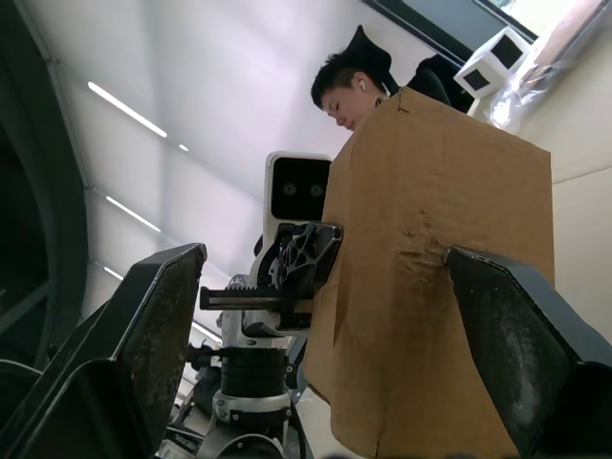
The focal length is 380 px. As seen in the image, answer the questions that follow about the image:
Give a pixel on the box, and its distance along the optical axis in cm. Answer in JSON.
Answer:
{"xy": [406, 325], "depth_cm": 9.9}

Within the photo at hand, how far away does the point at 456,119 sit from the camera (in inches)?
4.51

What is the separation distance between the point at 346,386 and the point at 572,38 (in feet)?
1.815

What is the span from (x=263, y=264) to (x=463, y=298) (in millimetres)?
141

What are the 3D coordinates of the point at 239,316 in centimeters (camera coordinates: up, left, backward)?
(-7.2, 5.2, -29.8)

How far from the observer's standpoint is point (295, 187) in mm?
236

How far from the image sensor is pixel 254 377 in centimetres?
28.8

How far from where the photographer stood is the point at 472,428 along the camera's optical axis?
0.096 m

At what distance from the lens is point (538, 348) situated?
6.4cm

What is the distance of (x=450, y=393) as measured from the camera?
0.098 m

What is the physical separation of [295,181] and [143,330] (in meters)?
0.177

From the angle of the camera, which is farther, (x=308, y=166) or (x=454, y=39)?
(x=454, y=39)

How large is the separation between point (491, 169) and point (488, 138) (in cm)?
1.0

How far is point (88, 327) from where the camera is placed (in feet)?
0.204

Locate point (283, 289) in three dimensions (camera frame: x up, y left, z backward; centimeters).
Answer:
(-2.9, 1.0, -16.9)

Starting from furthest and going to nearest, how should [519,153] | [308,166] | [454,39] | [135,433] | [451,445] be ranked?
[454,39], [308,166], [519,153], [451,445], [135,433]

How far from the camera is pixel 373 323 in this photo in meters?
0.099

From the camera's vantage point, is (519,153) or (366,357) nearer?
(366,357)
